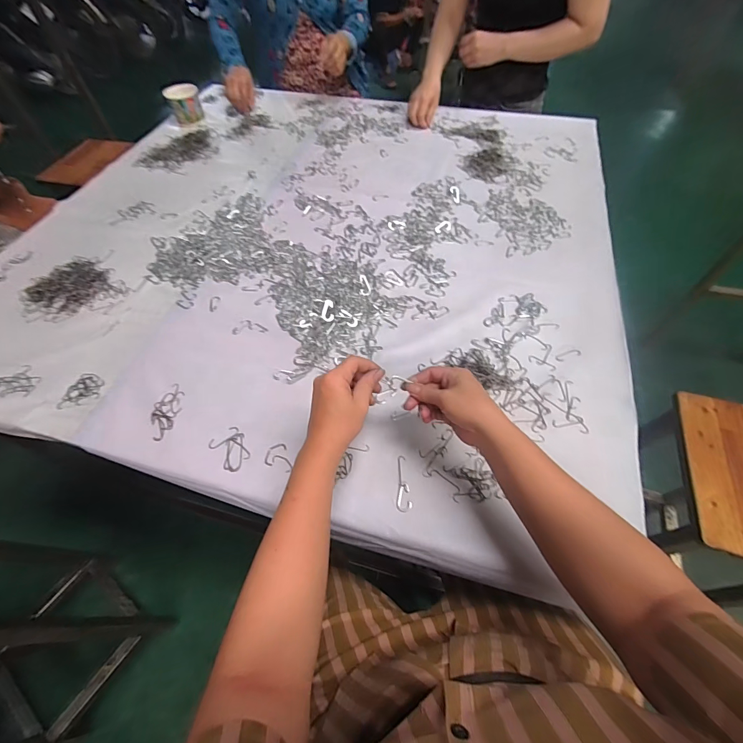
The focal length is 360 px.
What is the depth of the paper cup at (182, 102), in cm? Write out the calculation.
Edge pixels: (176, 83), (190, 125)
Real span ≈ 12.8 cm
Apparent span = sqrt((190 - 176)^2 + (125 - 83)^2) = 44 px
Depth = focal length * real span / apparent span = 360 * 12.8 / 44 = 104.7 cm
